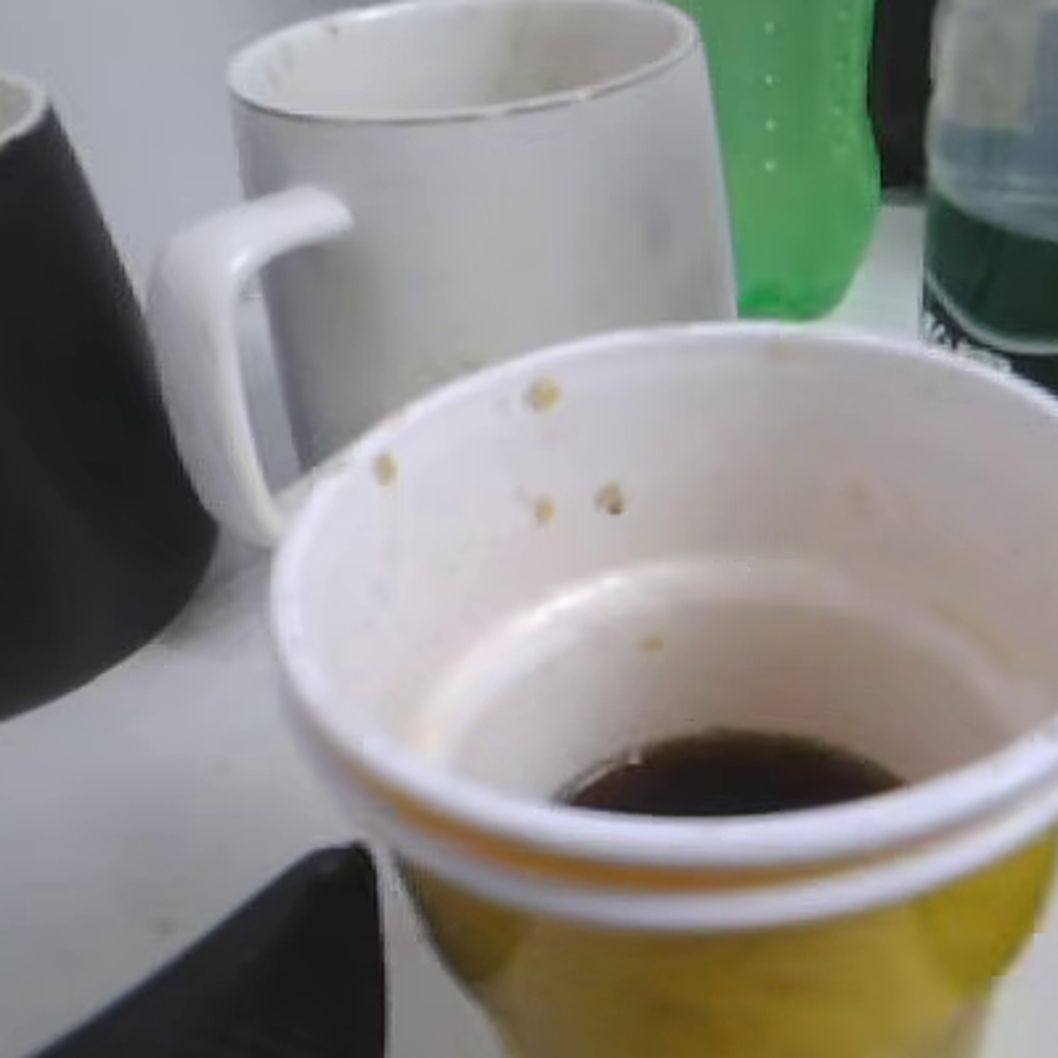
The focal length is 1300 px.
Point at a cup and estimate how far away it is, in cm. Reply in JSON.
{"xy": [491, 173], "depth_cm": 19.8}
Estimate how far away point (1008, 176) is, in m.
0.171
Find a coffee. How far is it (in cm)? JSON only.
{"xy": [722, 770], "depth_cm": 14.4}
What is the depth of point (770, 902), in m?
0.085
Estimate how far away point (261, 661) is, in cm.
22.8
